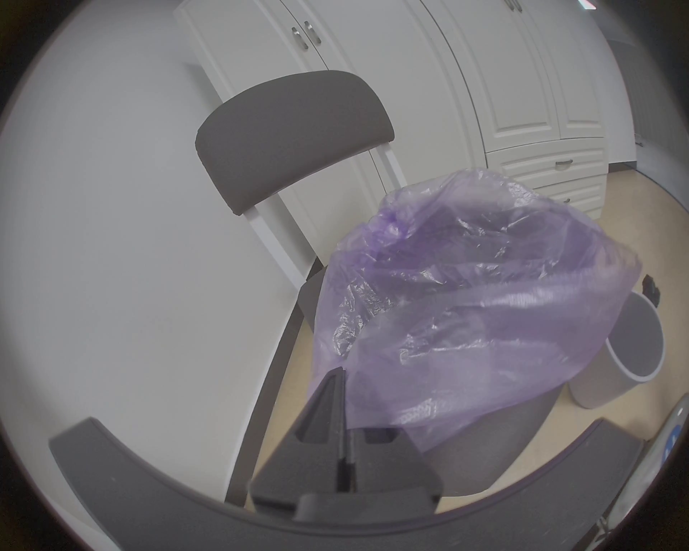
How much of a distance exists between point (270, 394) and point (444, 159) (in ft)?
3.61

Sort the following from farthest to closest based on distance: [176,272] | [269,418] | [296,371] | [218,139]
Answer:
[296,371] > [269,418] > [176,272] > [218,139]

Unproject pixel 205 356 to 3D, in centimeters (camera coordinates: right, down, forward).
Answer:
(-43.9, 25.3, 47.6)

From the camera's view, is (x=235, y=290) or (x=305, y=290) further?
(x=235, y=290)

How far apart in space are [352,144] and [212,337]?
67.8 centimetres

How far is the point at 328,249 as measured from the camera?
0.84m

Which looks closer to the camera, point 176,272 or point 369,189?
point 176,272

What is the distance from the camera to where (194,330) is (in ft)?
1.54

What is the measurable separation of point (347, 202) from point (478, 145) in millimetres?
531

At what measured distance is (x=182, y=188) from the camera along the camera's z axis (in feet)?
1.65

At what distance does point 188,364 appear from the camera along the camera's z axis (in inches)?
16.37

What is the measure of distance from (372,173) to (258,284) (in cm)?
65.0

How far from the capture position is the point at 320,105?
268mm

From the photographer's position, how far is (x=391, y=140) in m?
0.36

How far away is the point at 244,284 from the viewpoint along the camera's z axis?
0.70 meters

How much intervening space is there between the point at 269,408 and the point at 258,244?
28.05 inches

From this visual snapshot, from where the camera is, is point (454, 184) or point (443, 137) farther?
point (443, 137)

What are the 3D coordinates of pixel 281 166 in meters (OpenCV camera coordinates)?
(-0.105, -0.184, 0.273)

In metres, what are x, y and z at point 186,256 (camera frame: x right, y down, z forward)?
(-0.521, -0.065, 0.497)

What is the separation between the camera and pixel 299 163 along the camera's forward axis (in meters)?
0.28

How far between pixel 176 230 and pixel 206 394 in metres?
0.53

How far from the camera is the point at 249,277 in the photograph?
2.424ft

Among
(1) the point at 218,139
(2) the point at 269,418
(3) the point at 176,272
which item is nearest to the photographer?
(1) the point at 218,139
